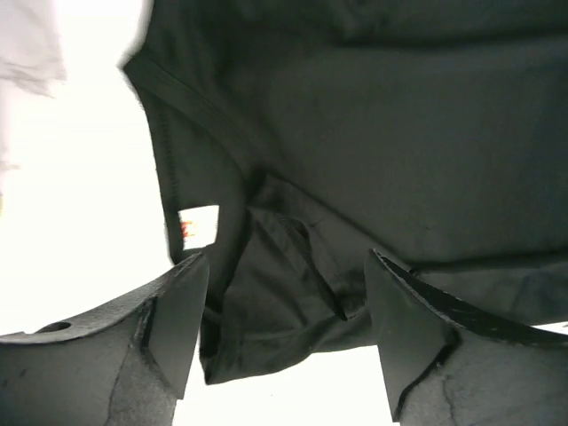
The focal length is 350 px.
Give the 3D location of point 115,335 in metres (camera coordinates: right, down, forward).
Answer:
(-0.033, 0.023, 0.067)

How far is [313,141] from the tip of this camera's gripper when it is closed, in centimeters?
10.6

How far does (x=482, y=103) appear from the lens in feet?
0.771

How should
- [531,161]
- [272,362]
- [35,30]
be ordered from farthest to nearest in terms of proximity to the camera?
[272,362] > [531,161] > [35,30]

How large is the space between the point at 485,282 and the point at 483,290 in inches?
0.41

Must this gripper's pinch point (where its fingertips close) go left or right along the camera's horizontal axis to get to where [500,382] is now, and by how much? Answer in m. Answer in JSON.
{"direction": "right", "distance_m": 0.035}

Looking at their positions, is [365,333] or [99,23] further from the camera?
[365,333]

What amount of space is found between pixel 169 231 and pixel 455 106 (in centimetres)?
21.3

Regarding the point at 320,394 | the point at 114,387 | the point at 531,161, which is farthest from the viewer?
the point at 320,394

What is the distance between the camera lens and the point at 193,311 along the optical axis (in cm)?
11.7

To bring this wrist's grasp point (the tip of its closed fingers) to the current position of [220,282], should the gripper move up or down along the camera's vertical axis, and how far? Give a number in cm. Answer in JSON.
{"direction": "down", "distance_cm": 3.4}

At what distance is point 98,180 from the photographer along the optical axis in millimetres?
216

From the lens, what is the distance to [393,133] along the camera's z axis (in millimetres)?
237

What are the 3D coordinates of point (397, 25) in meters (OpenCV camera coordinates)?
(0.063, -0.111, 0.202)

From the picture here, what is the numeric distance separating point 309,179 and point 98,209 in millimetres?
141

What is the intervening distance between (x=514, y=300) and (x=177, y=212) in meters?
0.335

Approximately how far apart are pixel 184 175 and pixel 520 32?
23.0cm

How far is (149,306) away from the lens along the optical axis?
3.40 inches

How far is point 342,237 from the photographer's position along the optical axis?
10.72 inches

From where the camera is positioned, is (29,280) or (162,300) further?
(29,280)

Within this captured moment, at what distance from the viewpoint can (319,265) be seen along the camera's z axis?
0.922 feet

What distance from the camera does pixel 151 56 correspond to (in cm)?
18.7

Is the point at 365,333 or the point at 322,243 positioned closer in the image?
the point at 322,243

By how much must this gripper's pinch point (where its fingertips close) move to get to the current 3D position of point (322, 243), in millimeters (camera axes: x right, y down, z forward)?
(28, 4, 122)

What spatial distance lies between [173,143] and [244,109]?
1.90 inches

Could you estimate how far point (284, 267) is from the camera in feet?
0.901

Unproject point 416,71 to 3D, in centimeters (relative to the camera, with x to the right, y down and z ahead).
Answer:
(8.0, -8.9, 21.6)
